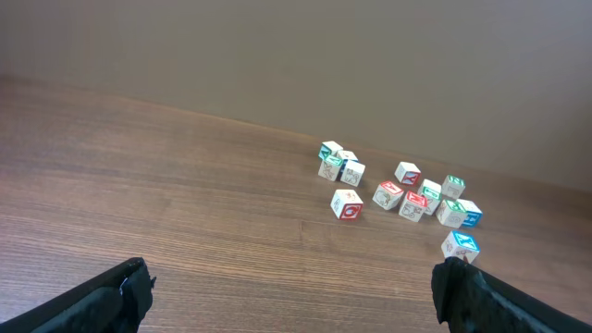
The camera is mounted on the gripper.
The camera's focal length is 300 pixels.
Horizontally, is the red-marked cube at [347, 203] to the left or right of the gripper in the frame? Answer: Right
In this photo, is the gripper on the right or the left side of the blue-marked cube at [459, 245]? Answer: Left
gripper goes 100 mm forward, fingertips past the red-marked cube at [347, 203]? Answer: Nope
